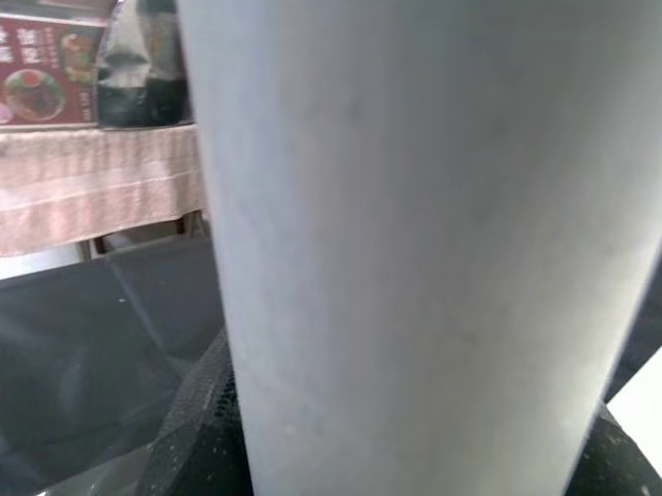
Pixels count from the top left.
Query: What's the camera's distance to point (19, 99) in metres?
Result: 0.659
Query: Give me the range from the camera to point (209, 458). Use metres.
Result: 0.061
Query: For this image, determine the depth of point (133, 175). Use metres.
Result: 0.801
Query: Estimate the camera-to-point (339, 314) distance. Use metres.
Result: 0.050
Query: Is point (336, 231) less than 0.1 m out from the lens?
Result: Yes.
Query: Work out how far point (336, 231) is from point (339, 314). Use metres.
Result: 0.011
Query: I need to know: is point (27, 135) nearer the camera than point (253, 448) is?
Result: No.
